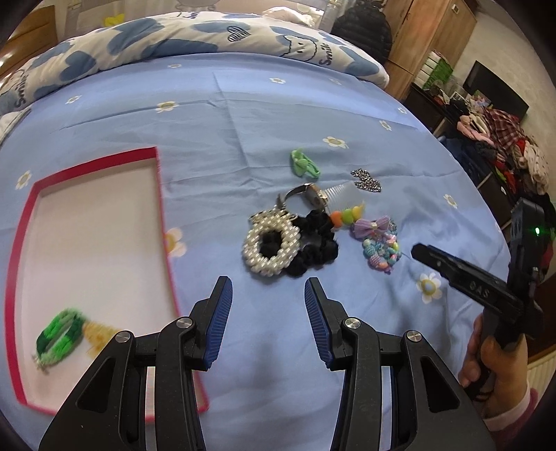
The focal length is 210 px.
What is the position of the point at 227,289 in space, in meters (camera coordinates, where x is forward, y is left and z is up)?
(0.112, 0.022, -0.033)

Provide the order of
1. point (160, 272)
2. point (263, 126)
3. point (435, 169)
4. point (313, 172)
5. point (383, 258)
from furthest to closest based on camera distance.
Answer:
point (435, 169)
point (263, 126)
point (313, 172)
point (383, 258)
point (160, 272)

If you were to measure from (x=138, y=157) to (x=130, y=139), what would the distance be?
0.075 meters

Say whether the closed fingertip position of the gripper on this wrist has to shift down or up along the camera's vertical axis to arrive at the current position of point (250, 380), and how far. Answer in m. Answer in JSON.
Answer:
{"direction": "down", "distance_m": 0.086}

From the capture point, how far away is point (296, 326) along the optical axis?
176 millimetres

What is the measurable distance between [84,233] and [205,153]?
7.55 inches

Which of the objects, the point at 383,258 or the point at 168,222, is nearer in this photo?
the point at 168,222

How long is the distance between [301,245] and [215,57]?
71.4 centimetres

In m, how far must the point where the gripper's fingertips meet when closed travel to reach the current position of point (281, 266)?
0.057

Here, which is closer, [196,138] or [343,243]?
[343,243]

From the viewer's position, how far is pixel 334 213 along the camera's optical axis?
0.809ft

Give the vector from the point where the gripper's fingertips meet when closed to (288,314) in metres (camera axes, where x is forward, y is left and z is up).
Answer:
(0.051, -0.019, -0.042)

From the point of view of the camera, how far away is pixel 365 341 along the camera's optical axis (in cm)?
6.5

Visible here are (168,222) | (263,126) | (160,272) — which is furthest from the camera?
(263,126)

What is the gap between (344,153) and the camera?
35.7 cm

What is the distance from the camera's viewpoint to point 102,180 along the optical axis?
0.709 feet

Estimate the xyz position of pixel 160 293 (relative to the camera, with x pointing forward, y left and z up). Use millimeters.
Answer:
(166, 95, -57)

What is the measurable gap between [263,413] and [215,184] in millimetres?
247

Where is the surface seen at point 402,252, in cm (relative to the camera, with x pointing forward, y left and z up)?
(25.3, -18.5, -3.3)

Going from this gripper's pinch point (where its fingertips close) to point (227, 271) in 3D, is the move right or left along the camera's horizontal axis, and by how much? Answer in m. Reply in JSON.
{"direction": "left", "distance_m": 0.038}

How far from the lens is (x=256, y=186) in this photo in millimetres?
265

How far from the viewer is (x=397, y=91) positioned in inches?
58.15

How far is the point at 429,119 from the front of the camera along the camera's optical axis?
1.308 meters

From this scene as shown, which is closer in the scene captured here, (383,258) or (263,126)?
(383,258)

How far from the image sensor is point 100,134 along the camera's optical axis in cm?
26.1

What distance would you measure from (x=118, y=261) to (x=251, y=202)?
0.530ft

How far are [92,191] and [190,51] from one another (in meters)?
0.649
